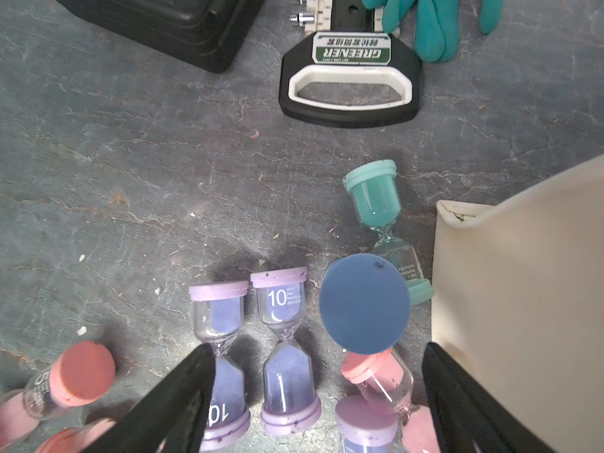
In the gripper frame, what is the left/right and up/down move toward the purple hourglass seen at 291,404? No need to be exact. 0.02 m left; 0.09 m down
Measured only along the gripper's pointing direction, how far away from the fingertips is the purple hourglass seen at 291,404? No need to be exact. 0.04 m
